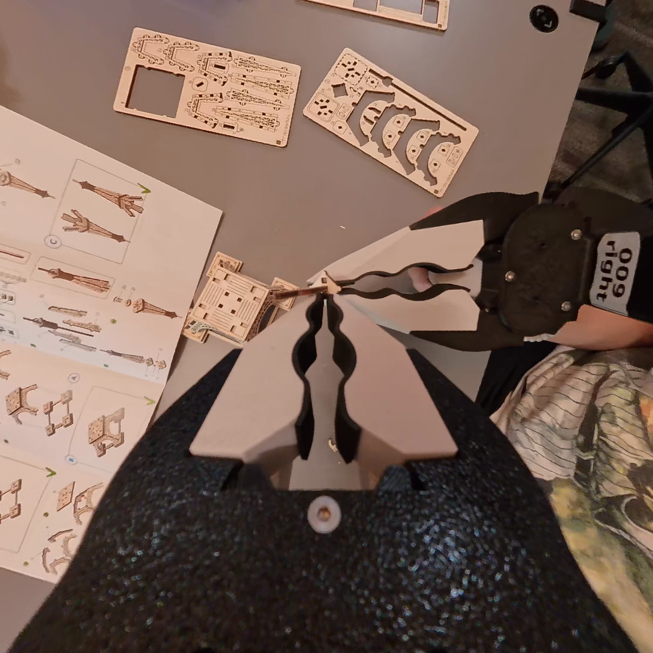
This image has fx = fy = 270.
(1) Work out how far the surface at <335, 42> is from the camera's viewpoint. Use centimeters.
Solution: 28.9 cm
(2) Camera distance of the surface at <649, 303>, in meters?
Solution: 0.122 m
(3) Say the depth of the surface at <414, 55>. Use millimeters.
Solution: 295 mm
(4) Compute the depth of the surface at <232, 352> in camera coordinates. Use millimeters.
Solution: 95 mm
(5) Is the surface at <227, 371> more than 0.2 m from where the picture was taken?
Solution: no
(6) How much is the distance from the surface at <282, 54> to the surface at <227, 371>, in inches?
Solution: 13.9 in
